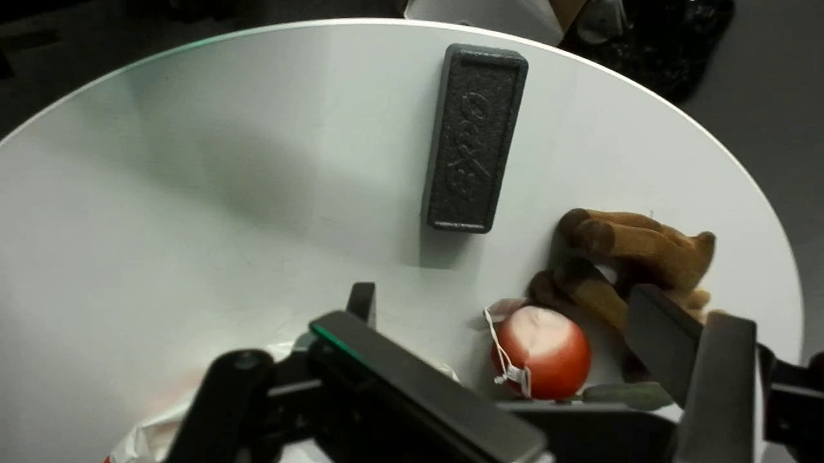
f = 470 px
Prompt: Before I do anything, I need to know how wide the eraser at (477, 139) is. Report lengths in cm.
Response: 5.4 centimeters

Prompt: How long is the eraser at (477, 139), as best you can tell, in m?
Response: 0.131 meters

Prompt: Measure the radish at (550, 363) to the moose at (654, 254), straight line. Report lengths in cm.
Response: 11.5 centimeters

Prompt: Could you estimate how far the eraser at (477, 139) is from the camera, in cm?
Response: 32.9 centimeters

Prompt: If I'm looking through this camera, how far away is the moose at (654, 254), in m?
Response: 0.354 meters

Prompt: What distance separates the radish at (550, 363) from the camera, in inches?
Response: 14.7 inches

